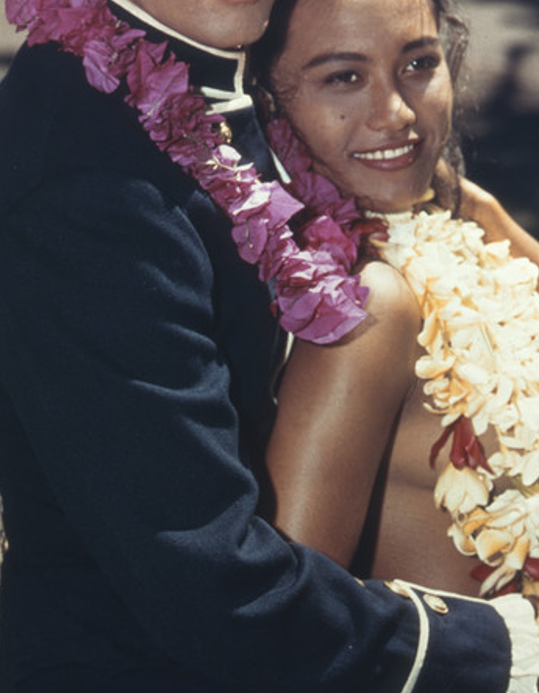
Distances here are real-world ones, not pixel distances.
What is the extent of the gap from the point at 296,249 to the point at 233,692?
53cm

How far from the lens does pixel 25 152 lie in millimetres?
1565

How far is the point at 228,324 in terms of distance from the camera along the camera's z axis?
1696 millimetres

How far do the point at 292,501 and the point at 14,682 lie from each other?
41 centimetres

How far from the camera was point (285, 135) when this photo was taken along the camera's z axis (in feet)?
6.83

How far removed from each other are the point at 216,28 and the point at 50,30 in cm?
20

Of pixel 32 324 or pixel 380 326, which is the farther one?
pixel 380 326

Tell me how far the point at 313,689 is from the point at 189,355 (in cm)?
40

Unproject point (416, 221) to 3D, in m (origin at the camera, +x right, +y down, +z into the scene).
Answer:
(0.22, -0.19, 2.11)

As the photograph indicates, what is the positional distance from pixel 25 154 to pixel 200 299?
256 millimetres

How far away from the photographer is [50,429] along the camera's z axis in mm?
1534

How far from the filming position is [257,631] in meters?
1.52

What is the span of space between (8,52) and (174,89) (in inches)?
452

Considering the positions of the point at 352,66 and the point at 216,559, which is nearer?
the point at 216,559

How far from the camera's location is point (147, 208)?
1.54 m

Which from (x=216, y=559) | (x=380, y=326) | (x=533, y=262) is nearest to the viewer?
(x=216, y=559)

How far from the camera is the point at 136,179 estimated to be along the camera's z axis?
5.11 ft

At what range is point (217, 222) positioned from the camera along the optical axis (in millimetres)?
1668

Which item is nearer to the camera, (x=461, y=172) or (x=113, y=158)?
(x=113, y=158)

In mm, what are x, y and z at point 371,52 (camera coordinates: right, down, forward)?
(150, -434, 2050)

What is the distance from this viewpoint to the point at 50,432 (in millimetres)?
1536

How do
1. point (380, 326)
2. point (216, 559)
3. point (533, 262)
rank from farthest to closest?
point (533, 262) → point (380, 326) → point (216, 559)

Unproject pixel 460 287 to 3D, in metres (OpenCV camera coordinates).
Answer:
(0.27, -0.08, 1.96)
